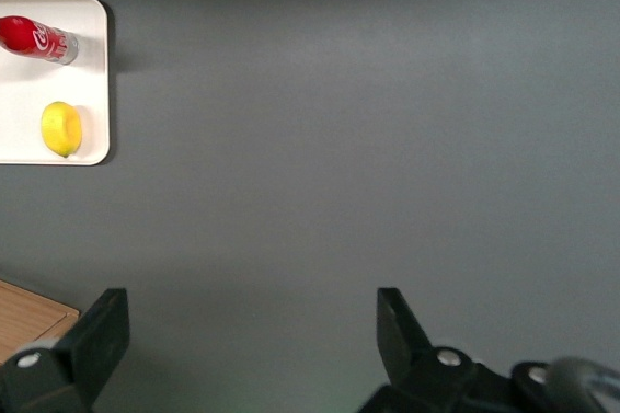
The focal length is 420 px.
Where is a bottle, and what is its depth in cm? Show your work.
Pixel: (22, 35)
Endpoints: (15, 52), (27, 18)
Apparent span = sqrt((27 - 15)^2 + (52 - 18)^2) = 36 px
Physical span: about 4.9 cm
Distance = focal length * physical span / apparent span = 420 * 4.9 / 36 = 57.2 cm
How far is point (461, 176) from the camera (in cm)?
65.1
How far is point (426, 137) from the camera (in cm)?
65.1
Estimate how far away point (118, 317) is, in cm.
13.3
